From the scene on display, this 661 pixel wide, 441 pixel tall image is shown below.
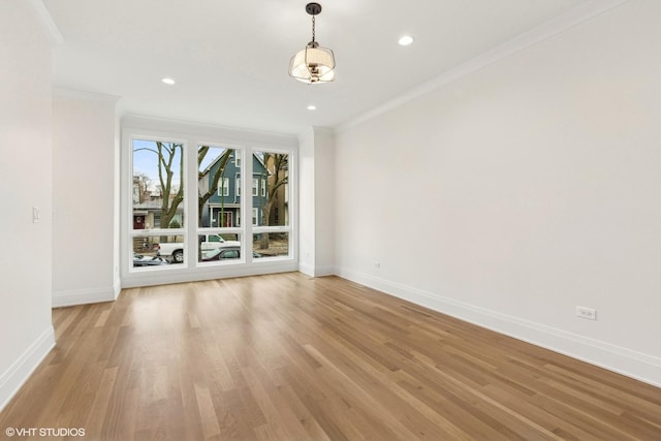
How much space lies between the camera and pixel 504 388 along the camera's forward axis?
85.0 inches

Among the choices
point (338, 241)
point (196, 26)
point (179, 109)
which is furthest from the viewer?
point (338, 241)

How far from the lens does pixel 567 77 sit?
2664mm

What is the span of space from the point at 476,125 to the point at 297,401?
322cm

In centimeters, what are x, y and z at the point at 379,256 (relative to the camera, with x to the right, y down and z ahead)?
(78, 58, 493)

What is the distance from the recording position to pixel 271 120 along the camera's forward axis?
17.9ft

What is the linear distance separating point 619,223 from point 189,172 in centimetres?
585

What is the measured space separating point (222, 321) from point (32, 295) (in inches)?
65.3

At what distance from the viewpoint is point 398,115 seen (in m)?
4.54

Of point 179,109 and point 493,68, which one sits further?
point 179,109

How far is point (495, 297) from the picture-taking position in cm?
325

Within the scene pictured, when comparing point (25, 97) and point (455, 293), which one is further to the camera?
point (455, 293)

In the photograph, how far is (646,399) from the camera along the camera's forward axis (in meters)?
2.03

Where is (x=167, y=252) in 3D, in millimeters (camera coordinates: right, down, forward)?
(-2943, 579, 5590)

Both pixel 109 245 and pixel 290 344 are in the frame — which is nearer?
pixel 290 344

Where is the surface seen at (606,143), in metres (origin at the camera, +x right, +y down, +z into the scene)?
(2.18, -0.61, 2.44)

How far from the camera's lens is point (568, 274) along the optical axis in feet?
8.77

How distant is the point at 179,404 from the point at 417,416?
4.94ft

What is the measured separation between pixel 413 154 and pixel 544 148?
5.54ft

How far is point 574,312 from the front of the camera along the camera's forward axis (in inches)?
104

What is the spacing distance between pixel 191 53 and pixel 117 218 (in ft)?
9.61

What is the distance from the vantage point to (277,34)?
288 centimetres

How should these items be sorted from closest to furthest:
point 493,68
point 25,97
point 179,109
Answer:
point 25,97 → point 493,68 → point 179,109
